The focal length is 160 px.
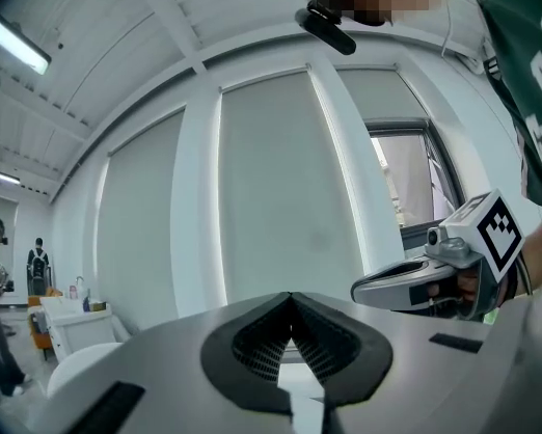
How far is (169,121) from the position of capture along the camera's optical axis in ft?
4.250

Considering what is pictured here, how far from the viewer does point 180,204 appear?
835 mm

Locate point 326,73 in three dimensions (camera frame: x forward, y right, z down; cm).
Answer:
(77.6, 33.9, -95.1)

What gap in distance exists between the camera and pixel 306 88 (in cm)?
99.0

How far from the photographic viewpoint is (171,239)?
80.4 cm

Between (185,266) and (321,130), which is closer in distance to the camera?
(185,266)

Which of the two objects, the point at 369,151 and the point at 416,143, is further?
the point at 416,143

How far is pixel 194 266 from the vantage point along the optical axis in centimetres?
73.8

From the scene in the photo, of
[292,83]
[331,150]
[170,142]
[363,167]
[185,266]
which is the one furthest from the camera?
[170,142]

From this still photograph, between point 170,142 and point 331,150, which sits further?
point 170,142

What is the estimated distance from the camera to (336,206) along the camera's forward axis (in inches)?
31.28

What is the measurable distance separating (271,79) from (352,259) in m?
1.502

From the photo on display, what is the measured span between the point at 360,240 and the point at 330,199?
10.61 inches

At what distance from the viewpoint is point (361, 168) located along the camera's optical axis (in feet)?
2.035

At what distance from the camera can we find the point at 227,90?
1.168 metres

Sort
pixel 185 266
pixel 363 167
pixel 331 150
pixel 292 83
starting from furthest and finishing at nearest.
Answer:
pixel 292 83, pixel 331 150, pixel 185 266, pixel 363 167

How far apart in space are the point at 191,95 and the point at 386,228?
1.662 m

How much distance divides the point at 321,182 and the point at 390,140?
77.6 centimetres

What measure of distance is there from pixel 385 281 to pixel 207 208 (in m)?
0.891

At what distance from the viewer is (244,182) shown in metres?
0.949

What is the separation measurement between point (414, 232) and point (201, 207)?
123.3 cm

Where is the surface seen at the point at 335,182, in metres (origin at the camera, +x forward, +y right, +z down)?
(0.818, 0.360, -0.197)

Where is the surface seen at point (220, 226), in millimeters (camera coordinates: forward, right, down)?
(932, -303, 59)
